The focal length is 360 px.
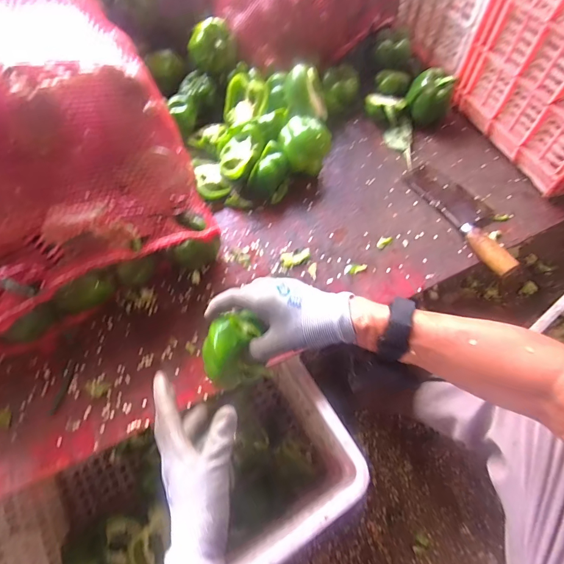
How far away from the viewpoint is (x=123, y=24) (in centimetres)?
73.4

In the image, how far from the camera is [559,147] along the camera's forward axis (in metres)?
0.62

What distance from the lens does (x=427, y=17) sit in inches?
31.43

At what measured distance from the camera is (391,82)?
741mm

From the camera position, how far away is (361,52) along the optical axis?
0.77 meters

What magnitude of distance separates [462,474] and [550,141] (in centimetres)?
67.2

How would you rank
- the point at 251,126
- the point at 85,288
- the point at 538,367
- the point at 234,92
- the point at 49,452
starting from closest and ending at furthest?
1. the point at 538,367
2. the point at 49,452
3. the point at 85,288
4. the point at 251,126
5. the point at 234,92

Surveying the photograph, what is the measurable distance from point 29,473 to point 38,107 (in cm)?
42.3

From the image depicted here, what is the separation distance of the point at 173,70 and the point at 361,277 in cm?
60.1

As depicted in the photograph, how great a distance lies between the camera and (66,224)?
40.7 cm

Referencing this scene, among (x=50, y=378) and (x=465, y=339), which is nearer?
(x=465, y=339)

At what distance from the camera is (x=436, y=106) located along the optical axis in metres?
0.71

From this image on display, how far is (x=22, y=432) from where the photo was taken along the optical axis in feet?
1.50

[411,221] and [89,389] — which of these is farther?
[411,221]

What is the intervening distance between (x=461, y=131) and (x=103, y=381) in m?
0.80

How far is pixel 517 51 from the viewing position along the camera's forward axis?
0.62 metres

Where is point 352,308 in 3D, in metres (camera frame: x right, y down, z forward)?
(0.072, 0.027, 0.370)

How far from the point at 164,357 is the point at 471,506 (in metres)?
0.71

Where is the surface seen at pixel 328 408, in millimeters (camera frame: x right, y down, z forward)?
(70, 189, 541)

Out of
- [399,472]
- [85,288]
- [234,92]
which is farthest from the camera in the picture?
[399,472]

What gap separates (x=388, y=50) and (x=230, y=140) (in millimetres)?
405

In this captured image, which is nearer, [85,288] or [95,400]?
[95,400]

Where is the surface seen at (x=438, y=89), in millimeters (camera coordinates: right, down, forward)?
(304, -372, 705)
